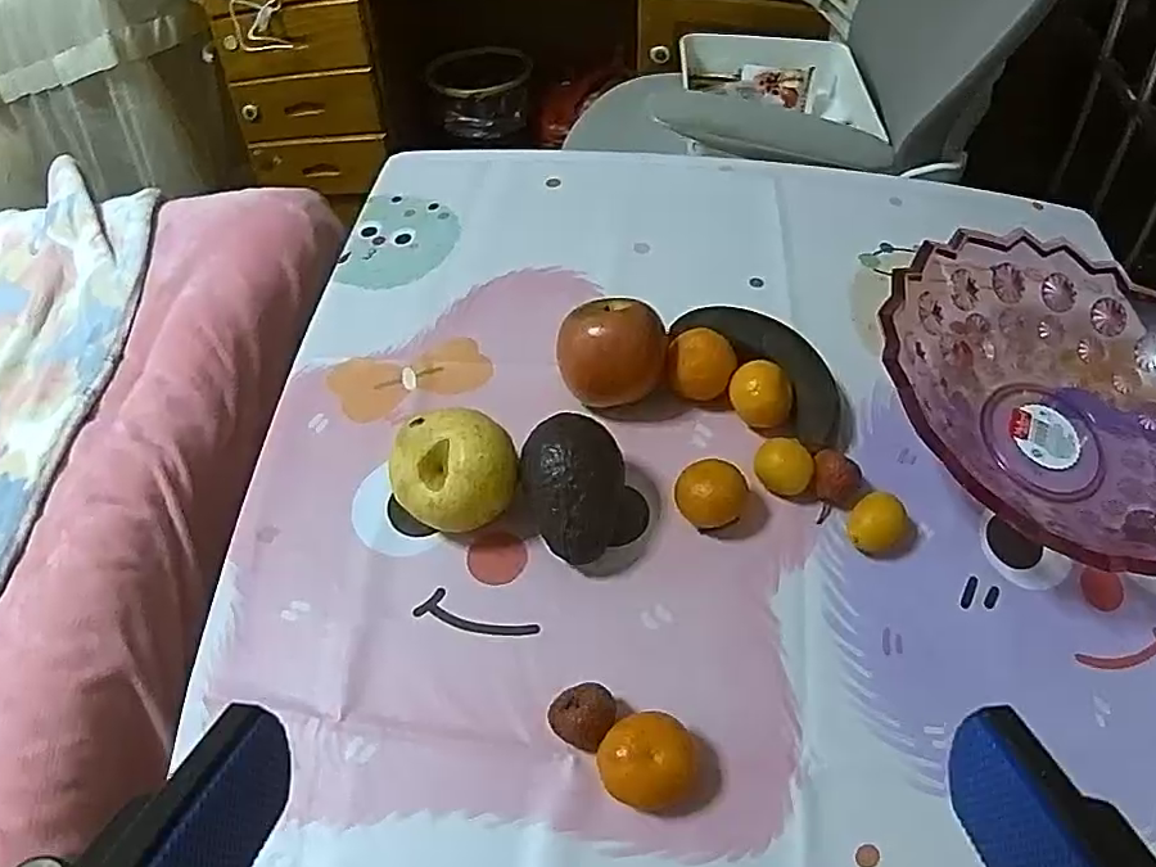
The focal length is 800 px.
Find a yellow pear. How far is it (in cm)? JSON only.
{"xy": [452, 470], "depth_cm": 40.9}
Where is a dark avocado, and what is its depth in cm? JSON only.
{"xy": [572, 483], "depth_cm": 41.1}
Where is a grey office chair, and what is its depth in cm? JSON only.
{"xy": [925, 44], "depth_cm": 73.2}
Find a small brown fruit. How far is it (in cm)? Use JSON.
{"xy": [581, 714], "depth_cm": 36.6}
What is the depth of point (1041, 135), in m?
0.921
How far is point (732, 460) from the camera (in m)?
0.473
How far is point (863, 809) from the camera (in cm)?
35.8
